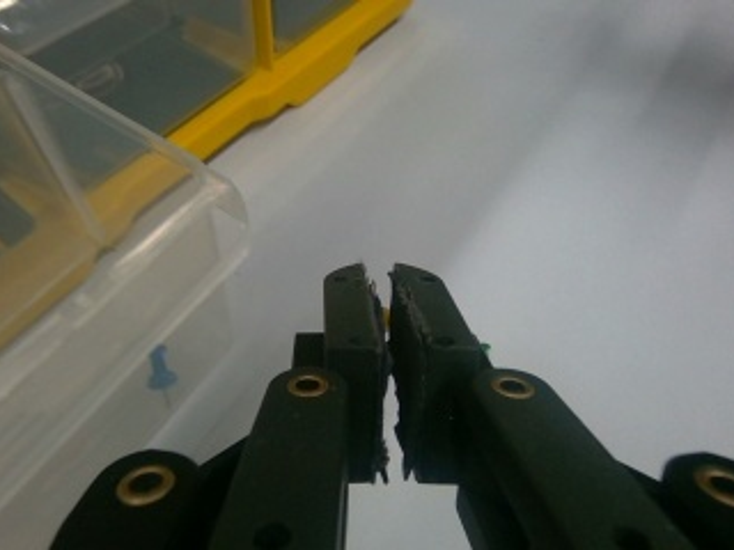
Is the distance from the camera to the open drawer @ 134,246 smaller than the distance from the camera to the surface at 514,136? yes
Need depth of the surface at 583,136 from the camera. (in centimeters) 28.2 cm
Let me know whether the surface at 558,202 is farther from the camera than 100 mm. yes
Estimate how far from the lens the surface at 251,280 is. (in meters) 0.210 m
